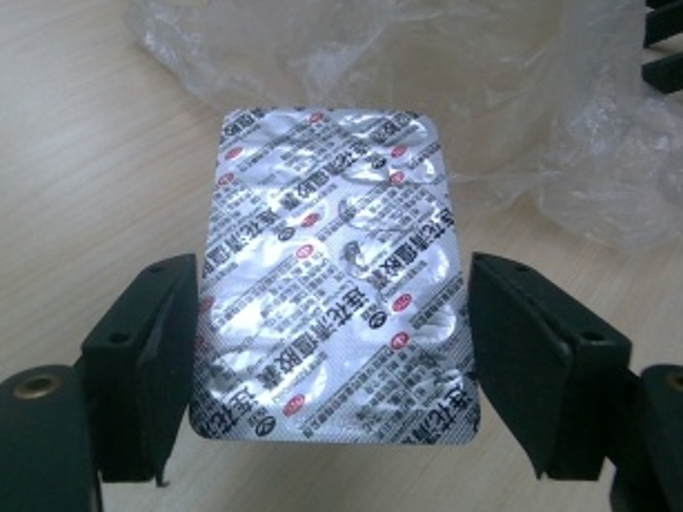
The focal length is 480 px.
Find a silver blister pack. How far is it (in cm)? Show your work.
Position in the image: (334, 352)
Edges: (203, 276), (461, 276)
Apparent span = 461 - 203 = 258 px
Real span ≈ 5.2 cm
Distance from the camera = focal length · real span / apparent span = 480 · 5.2 / 258 = 9.7 cm
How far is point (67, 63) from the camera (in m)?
0.297
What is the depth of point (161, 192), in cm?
23.3
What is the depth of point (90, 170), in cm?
23.9
